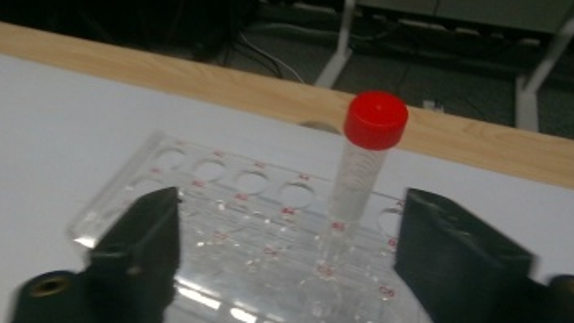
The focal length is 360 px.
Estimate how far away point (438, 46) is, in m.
1.661
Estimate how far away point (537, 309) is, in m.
0.065
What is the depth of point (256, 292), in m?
0.142
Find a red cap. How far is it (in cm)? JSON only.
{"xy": [378, 113], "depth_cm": 12.3}
